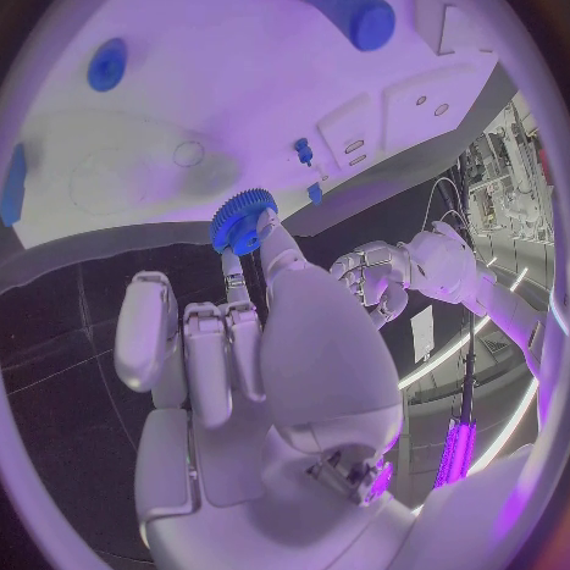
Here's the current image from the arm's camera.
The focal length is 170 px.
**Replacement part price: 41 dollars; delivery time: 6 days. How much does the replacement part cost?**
41 dollars

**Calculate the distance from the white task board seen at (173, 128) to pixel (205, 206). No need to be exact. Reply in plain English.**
105mm or so.

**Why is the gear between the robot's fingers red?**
It isn't red; it's blue.

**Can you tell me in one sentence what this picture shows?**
A pale robotic hand holds a blue gear at the edge of a white surface with other blue parts on it, while another robotic hand is visible to the right.

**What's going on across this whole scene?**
A wide, round-edged camera view looks along a light-coloured robotic hand pinching a blue toothed gear beside a white board or tabletop. Several other blue pieces sit on the white surface, and a second robotic hand and arm are on the right. Below is a dark floor, with bright light strips and purple lighting on the right side.

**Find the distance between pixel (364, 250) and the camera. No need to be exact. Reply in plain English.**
Around 244mm.

